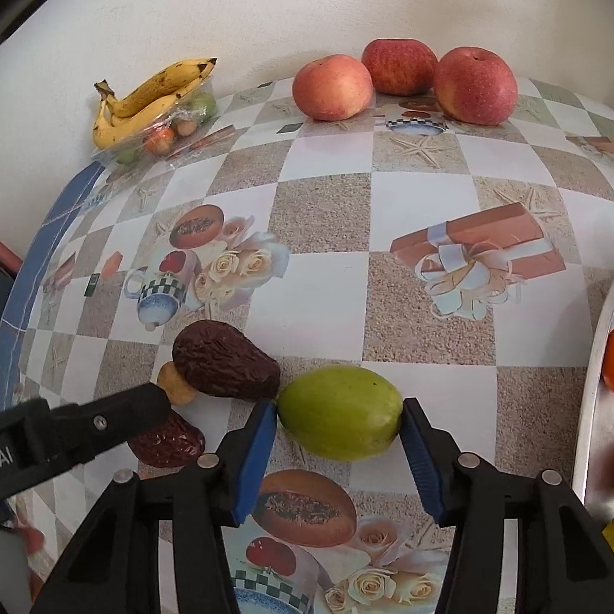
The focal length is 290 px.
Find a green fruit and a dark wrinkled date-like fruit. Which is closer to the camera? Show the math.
Green fruit: at (342, 411), depth ~ 10.4 cm
Dark wrinkled date-like fruit: at (214, 358), depth ~ 12.5 cm
Depths: 10.4 < 12.5
Answer: green fruit
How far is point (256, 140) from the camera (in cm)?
22.7
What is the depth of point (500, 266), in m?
0.14
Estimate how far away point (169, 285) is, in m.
0.18
